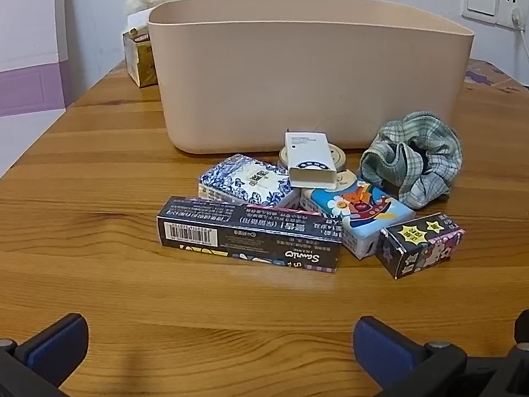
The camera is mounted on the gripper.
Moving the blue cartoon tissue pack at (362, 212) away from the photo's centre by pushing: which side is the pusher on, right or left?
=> Left
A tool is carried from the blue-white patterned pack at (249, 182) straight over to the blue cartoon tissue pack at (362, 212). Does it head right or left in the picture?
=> Right
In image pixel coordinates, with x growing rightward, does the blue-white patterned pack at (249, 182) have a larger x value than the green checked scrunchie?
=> No
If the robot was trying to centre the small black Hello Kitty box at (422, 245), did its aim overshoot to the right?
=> No
